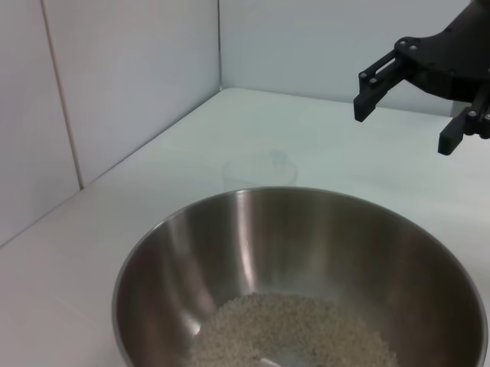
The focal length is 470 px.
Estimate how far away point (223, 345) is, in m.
0.353
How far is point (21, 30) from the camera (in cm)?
42.4
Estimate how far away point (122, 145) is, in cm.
60.3
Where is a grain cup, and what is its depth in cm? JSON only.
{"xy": [259, 169], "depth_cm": 59.0}
